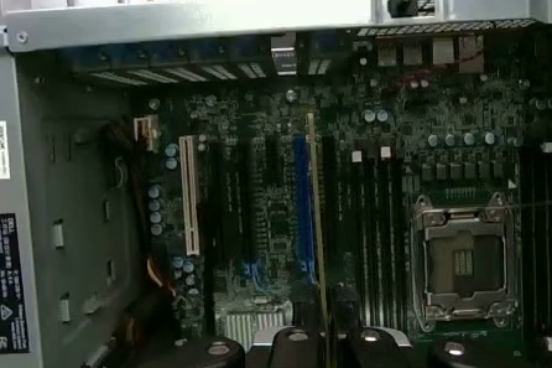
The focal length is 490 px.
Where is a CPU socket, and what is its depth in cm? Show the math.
Location: (464, 278)
Endpoints: (461, 208), (466, 319)
Size in the image = sqrt((466 - 461)^2 + (319 - 208)^2) = 111 px
Real size: about 8.4 cm
Distance from the camera = focal length * real size / size in the image = 490 * 8.4 / 111 = 37.1 cm
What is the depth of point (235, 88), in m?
0.359
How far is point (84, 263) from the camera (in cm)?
27.1
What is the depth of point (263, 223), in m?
0.364
